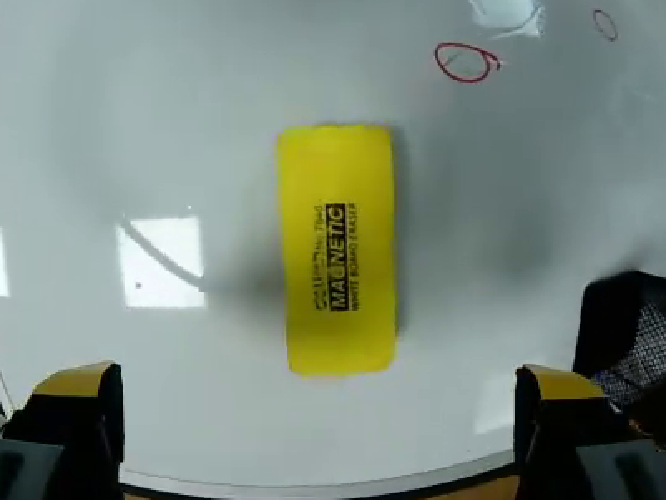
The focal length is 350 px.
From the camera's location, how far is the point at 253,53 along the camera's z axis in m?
0.155

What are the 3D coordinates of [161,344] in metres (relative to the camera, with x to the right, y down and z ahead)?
(-0.094, 0.054, 0.173)

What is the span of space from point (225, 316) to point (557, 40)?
0.267 meters

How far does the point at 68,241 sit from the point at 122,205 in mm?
45

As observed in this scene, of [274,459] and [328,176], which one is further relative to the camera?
[274,459]

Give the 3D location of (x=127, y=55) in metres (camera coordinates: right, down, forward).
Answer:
(-0.114, -0.106, 0.147)

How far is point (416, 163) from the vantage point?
17.0cm

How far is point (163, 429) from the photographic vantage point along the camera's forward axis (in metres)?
0.182

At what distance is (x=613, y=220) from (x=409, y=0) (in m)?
0.198

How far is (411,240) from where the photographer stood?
0.576 feet

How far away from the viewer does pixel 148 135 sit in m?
0.156

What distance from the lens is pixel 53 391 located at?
2.41 inches

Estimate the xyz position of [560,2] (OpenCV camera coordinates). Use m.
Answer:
(0.165, -0.169, 0.161)

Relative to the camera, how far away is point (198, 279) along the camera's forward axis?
0.170 metres

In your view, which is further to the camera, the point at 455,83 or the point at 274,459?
the point at 274,459

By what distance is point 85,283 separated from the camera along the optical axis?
0.164 metres

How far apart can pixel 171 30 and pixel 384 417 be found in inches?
9.90

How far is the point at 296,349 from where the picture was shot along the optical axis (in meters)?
0.152

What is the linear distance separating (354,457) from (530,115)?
233mm

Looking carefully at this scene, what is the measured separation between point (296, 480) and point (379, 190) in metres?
0.190
